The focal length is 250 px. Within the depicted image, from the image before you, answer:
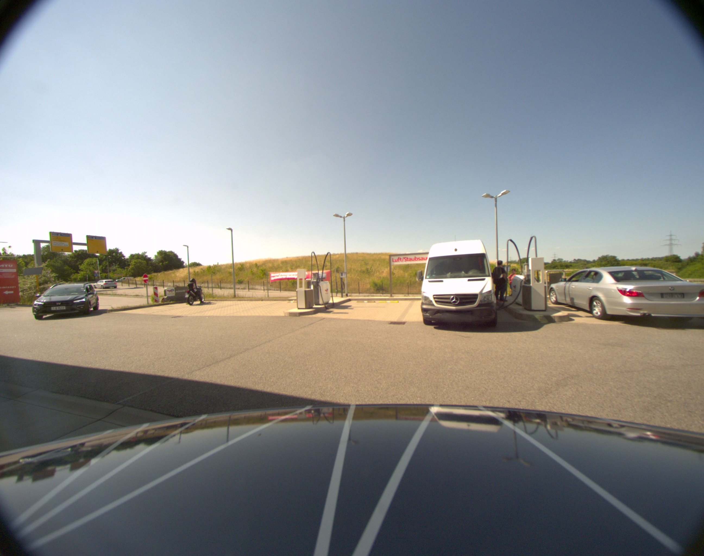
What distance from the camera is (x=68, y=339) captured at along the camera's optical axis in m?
7.81

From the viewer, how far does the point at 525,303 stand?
8.09 metres

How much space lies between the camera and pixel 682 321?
20.5 feet

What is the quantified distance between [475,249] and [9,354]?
12692 millimetres

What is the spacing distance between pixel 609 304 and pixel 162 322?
15.5m

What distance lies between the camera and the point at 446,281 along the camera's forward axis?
676 cm

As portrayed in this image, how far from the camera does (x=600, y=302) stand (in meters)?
6.89

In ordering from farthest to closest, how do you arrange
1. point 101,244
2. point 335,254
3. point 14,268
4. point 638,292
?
point 335,254
point 101,244
point 14,268
point 638,292

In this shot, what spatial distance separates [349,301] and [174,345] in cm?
883

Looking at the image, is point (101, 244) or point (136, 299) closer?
point (136, 299)

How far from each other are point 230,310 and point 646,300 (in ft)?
50.2

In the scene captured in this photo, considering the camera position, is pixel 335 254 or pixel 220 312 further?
pixel 335 254

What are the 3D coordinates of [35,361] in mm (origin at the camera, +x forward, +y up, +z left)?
(5607, -1835, 7212)

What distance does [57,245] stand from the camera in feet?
123

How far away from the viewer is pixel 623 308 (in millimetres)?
6199

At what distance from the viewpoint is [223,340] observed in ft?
22.6

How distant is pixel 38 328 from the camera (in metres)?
10.1

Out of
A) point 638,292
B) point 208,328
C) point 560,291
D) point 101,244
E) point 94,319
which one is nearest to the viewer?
point 638,292

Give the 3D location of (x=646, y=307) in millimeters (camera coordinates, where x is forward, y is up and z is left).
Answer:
(5836, -621, -6906)

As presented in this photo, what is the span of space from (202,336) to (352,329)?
4535 millimetres

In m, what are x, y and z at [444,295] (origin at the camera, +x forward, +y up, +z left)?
(6.44, -0.38, -2.37)

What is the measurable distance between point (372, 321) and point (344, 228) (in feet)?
26.0

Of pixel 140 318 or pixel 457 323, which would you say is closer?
pixel 457 323
